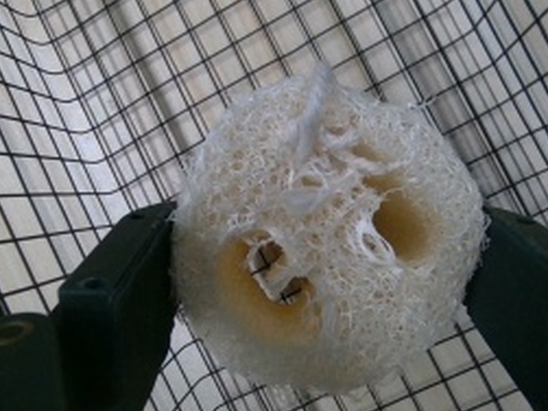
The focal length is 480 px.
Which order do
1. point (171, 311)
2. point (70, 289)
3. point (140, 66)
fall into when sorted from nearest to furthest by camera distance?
point (70, 289) < point (171, 311) < point (140, 66)

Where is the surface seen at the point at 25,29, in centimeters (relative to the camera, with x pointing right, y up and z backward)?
(-10.1, 7.2, -19.1)

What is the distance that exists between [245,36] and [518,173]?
109mm

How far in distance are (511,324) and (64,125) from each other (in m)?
0.173

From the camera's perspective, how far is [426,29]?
16.6 cm

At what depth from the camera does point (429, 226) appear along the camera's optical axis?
0.251 ft

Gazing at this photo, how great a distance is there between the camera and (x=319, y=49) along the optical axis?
172mm

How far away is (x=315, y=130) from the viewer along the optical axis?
74mm

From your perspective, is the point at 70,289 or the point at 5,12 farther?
the point at 5,12

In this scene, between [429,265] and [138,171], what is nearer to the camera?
[429,265]

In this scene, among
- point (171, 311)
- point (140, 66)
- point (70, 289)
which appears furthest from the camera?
point (140, 66)

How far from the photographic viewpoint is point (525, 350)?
7.7 cm

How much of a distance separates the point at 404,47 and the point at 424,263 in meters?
0.114

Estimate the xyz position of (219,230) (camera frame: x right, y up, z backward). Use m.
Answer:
(-0.009, -0.004, -0.076)

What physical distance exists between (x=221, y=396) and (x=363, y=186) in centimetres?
13.8

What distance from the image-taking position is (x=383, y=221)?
0.262ft

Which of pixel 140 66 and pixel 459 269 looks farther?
pixel 140 66

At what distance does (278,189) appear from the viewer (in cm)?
7.4

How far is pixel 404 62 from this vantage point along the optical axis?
168 mm

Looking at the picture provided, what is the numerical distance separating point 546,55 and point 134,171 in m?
0.155

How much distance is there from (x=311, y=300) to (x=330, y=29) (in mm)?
123

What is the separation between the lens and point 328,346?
0.078 m

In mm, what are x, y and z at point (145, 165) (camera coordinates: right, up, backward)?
(-50, 16, -184)
